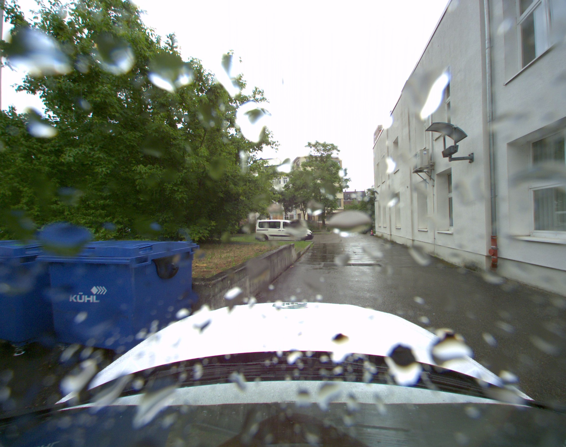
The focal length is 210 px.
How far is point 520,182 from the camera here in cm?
517

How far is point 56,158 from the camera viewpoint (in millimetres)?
5081

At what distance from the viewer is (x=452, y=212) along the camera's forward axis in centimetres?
738

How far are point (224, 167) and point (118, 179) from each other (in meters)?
3.55

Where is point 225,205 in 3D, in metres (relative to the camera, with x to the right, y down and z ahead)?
(-2.45, -0.66, 8.38)

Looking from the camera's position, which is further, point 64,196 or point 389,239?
point 389,239

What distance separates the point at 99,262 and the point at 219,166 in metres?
4.13

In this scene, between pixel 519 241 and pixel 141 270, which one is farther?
pixel 519 241

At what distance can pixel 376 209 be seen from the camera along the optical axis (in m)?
20.8

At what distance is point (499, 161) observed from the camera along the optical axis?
213 inches

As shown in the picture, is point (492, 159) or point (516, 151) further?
point (492, 159)

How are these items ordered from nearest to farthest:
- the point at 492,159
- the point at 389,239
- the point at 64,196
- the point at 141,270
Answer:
the point at 141,270, the point at 492,159, the point at 64,196, the point at 389,239

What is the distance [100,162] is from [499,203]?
9879mm

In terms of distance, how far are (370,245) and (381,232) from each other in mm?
6982

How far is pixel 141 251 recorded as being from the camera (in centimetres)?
208

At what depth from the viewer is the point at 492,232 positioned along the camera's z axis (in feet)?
18.2

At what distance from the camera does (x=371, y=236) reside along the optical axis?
20.2 meters

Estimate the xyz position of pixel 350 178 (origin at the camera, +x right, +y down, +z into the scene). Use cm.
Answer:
(1013, -693, 3376)

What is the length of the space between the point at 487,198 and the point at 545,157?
52.3 inches

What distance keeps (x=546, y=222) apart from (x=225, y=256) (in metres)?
7.49

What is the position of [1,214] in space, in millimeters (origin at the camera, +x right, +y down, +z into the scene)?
(-7406, -201, 5497)

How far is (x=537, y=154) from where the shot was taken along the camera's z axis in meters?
5.09

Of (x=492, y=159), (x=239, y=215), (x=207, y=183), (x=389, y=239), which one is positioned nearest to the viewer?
(x=492, y=159)
